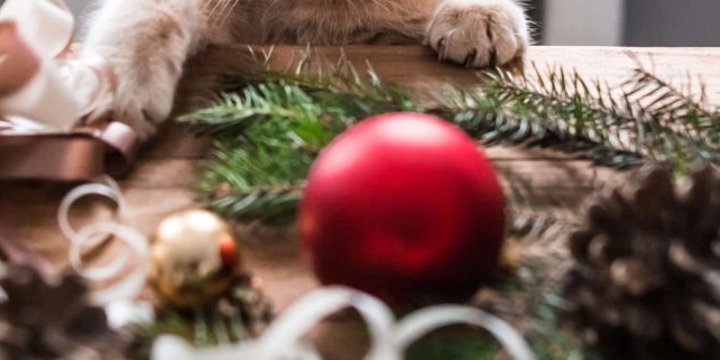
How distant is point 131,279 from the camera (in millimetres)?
488

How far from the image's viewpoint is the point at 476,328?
19.4 inches

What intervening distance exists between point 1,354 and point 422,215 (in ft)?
0.58

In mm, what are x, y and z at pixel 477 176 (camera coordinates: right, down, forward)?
(50, -2, 497)

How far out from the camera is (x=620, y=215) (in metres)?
0.47

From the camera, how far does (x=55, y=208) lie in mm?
610

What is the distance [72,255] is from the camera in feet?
1.78

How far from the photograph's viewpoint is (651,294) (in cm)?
45

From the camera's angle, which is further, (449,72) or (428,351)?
(449,72)

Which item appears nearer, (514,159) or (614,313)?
(614,313)

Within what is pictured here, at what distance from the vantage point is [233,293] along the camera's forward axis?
51 cm

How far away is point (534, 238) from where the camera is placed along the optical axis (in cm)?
57

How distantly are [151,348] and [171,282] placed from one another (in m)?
0.03

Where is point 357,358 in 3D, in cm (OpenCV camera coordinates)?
(0, 7, 49)

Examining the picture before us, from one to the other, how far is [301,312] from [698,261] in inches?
6.0

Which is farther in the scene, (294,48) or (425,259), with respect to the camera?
(294,48)

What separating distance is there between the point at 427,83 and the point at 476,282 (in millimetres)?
299

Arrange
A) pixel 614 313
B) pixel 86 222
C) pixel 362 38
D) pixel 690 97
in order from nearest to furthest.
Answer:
1. pixel 614 313
2. pixel 86 222
3. pixel 690 97
4. pixel 362 38

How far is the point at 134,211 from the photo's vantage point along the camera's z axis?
0.61m

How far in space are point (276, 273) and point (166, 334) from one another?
0.09 metres

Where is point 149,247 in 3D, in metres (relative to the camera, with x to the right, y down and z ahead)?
(-0.10, 0.03, 0.56)

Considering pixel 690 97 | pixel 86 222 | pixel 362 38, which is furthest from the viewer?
pixel 362 38
